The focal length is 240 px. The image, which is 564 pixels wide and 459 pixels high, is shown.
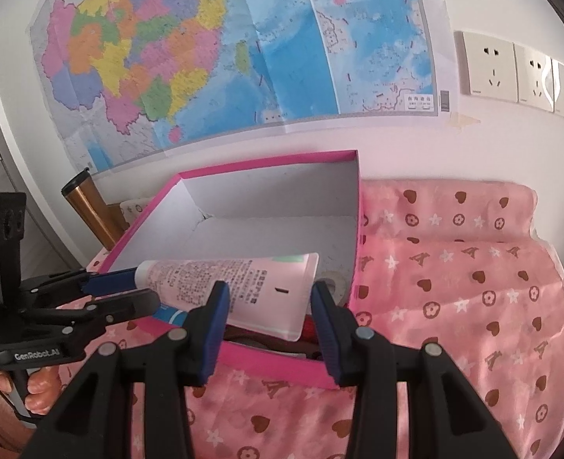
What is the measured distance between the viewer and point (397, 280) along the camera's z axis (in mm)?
254

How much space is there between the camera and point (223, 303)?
4.01 inches

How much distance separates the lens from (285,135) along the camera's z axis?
32.1 cm

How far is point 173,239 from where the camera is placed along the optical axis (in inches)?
14.57

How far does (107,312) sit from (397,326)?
24.8 cm

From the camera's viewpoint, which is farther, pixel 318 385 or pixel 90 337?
pixel 318 385

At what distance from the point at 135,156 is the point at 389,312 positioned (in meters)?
0.533

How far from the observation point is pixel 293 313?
11.9cm

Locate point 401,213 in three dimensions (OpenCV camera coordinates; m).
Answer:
(0.166, -0.022, 0.306)

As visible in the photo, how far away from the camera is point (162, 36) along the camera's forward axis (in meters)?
0.243

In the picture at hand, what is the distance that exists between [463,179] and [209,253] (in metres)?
0.401

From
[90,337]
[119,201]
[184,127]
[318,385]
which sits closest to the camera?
[90,337]

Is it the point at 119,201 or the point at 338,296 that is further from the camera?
the point at 119,201

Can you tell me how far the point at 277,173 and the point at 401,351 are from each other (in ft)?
0.937

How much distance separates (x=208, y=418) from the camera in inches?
7.04

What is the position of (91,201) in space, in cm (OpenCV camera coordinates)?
(-41.5, -6.0, 40.3)

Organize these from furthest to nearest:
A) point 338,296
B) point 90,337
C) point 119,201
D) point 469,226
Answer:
point 119,201, point 469,226, point 338,296, point 90,337

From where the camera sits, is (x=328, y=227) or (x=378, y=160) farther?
(x=328, y=227)

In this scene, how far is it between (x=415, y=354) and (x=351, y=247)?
23.7 centimetres

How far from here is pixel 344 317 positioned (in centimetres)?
9.0

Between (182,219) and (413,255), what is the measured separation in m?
0.362

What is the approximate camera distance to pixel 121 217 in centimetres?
51.5

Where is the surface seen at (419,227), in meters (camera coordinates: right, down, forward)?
(0.195, -0.002, 0.301)
